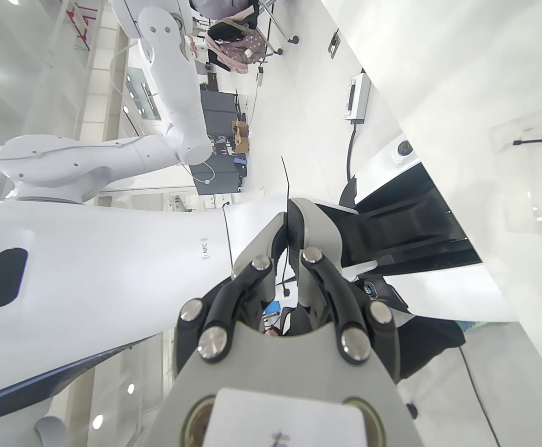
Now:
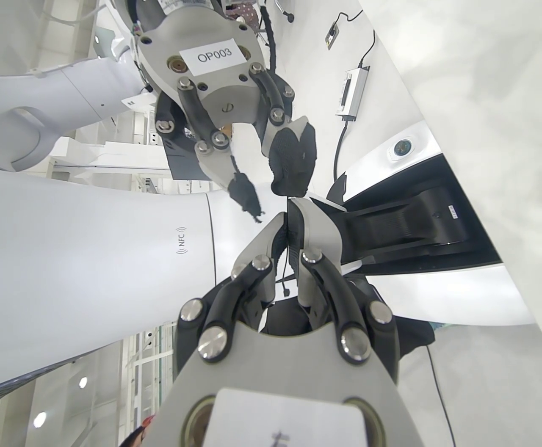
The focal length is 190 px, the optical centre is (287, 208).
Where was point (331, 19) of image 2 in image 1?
[331, 31]
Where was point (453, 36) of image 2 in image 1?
[415, 57]
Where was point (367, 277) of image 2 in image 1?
[385, 278]
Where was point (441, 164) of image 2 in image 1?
hidden
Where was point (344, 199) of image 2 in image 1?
[356, 201]
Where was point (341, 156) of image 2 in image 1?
[353, 160]
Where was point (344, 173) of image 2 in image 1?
[353, 176]
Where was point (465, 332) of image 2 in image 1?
[500, 332]
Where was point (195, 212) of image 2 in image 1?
[214, 225]
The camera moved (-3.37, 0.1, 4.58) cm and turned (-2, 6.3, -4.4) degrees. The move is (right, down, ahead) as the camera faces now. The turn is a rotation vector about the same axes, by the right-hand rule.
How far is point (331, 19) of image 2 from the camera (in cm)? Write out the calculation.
Match in image 1: (331, 31)
Lens distortion: small
With the camera's turn undone = (331, 31) rotated by (2, -6.3, 4.4) degrees = (324, 26)
Parallax in x = 324 − 331 = -7 px, too small to triangulate
Estimated depth ≈ 133.7 cm
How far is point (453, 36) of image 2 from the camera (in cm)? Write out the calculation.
Match in image 1: (415, 57)
Lens distortion: small
With the camera's turn undone = (415, 57) rotated by (2, -6.3, 4.4) degrees = (400, 66)
Parallax in x = 400 − 453 = -53 px
Pixels from centre = 400 − 287 = 113 px
Depth = (focal length × move right − pixels from centre × move ahead) ÷ parallax = (190 × (-3.37) − 113 × 4.58) ÷ (-53) = (-640.3 − 517.54) ÷ (-53) = -1157.84 ÷ (-53) = 21.8 cm
